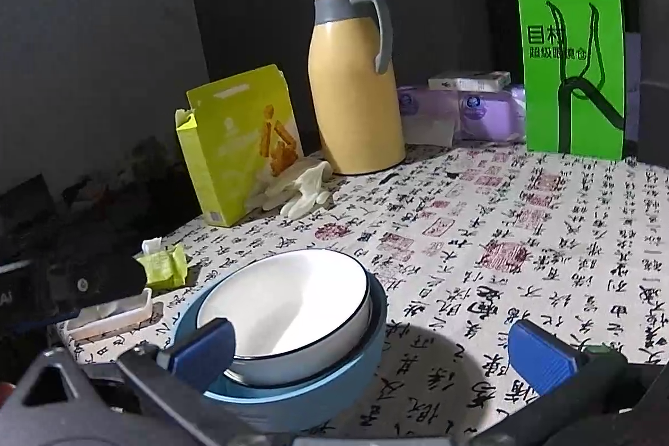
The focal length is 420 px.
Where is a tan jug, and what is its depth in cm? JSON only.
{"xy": [351, 70], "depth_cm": 61.6}
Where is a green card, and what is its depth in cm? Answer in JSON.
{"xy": [573, 32], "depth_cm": 56.0}
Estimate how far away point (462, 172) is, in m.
0.638
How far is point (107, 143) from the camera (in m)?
2.126
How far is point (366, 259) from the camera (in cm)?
45.6
